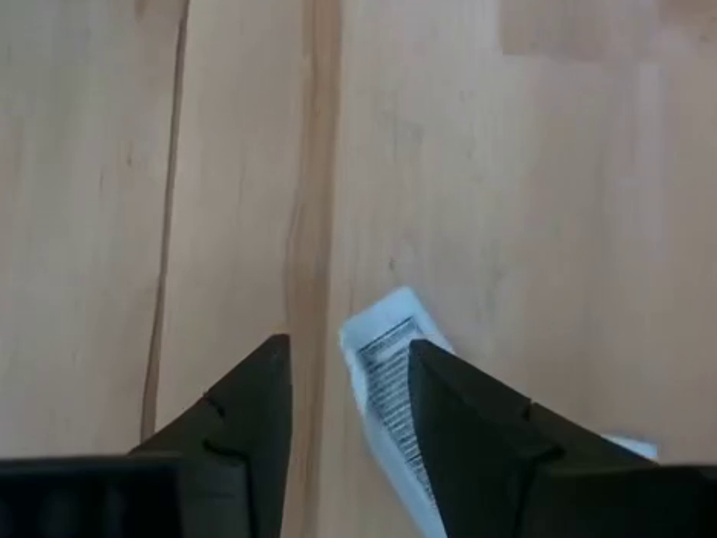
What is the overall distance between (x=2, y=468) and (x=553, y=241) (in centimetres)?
13.3

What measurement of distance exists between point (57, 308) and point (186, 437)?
91 millimetres

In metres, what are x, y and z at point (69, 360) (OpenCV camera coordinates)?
(-0.078, 0.025, 0.127)

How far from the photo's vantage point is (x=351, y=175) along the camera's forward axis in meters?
0.137

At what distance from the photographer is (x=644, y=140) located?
0.144 meters

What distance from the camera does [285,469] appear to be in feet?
0.292

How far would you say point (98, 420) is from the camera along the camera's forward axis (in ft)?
0.412

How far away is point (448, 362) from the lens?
94 millimetres

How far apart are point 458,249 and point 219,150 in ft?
0.233

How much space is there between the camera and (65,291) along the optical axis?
12.9cm

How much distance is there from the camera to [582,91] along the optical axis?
5.67 inches

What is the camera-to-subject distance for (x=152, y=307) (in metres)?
0.130

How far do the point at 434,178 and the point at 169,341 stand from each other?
84mm

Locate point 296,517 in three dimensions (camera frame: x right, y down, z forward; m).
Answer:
(-0.016, 0.064, 0.127)

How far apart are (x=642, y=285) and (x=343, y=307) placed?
0.080m

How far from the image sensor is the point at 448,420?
0.280 ft

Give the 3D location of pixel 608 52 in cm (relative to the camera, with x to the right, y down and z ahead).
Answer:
(7.0, -6.1, 14.6)
